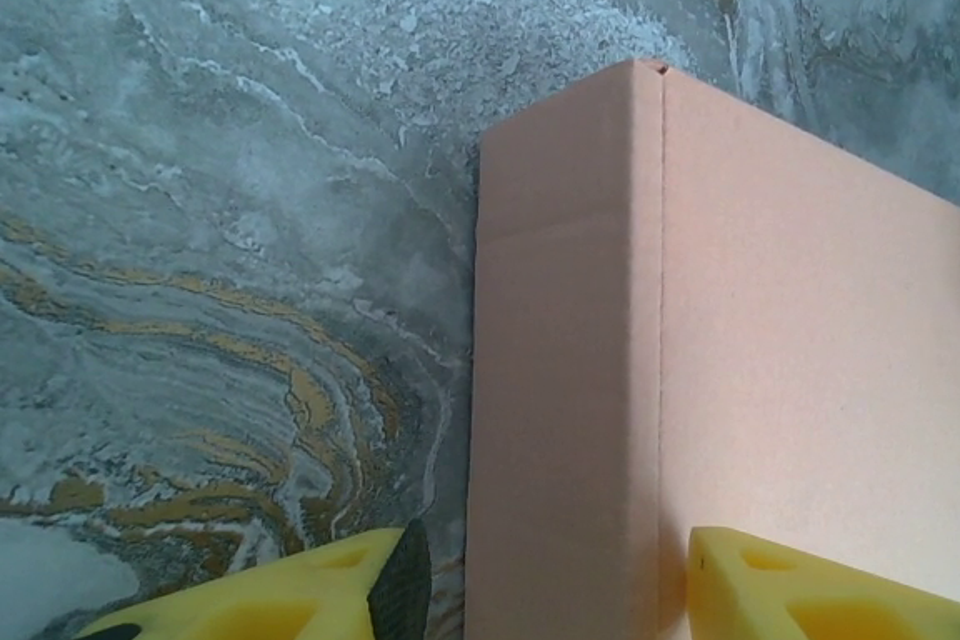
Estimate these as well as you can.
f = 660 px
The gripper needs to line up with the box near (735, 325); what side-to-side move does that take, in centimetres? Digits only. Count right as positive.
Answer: 3
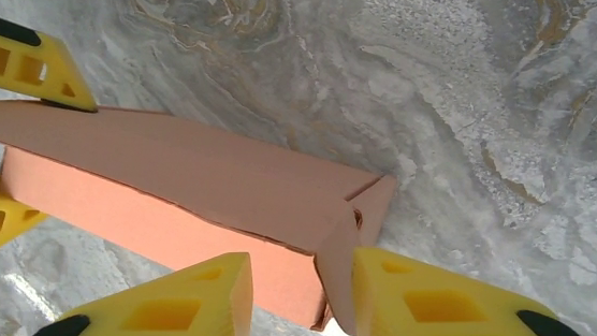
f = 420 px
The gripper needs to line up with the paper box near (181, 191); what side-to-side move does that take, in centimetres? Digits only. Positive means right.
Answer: -4
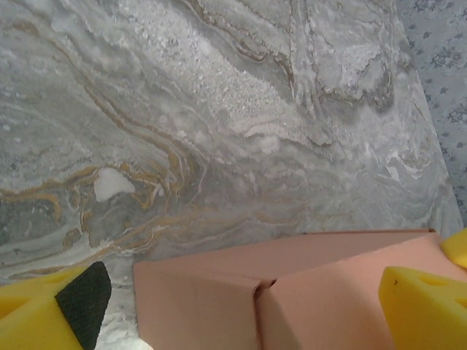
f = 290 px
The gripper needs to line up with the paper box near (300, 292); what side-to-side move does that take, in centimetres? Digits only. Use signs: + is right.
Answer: 2
